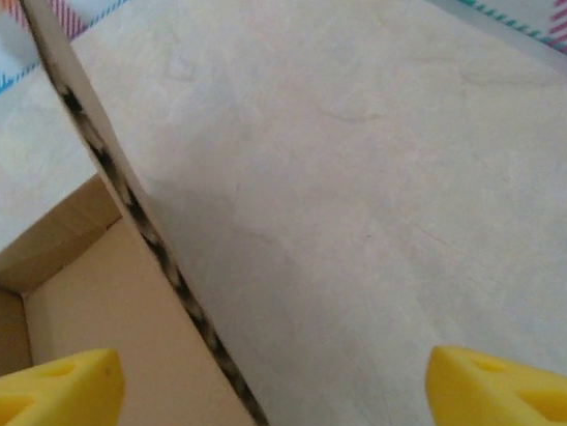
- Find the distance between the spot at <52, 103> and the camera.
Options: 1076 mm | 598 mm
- 598 mm
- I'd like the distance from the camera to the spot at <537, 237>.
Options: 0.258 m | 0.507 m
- 0.258 m
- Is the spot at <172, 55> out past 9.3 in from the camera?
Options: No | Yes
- Yes
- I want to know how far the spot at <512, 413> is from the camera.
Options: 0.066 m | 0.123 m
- 0.066 m
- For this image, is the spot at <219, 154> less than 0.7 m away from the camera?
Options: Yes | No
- Yes
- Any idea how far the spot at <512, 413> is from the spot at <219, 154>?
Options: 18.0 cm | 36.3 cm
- 36.3 cm
